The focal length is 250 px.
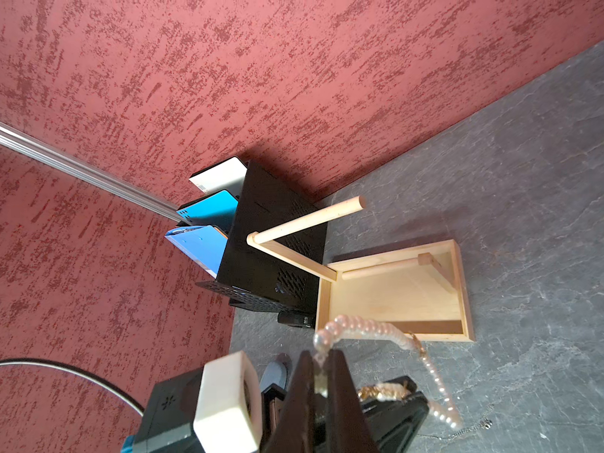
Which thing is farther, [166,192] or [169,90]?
[166,192]

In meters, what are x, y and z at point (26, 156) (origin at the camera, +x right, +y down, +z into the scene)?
(-0.667, -0.159, 0.667)

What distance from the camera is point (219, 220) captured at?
604 mm

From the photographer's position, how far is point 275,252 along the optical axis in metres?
0.493

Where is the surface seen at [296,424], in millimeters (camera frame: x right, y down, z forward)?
(-1, 46, 64)

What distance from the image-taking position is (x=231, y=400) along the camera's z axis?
0.401ft

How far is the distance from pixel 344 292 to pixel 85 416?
0.624 m

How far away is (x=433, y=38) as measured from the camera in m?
0.420

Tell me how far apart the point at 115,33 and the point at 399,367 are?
2.397ft

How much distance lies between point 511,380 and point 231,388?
0.406 metres

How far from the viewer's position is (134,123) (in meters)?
0.606

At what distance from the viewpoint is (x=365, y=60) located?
45.7 centimetres

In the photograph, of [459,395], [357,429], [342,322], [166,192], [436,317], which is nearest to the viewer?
[357,429]

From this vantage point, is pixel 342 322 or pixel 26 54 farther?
pixel 26 54

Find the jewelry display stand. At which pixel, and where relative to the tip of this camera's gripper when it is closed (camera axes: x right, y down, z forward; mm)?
[459,289], offset (243, 44, 291)

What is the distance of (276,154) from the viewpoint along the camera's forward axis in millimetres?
659

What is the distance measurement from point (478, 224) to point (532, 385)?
23.2 cm

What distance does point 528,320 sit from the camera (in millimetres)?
344
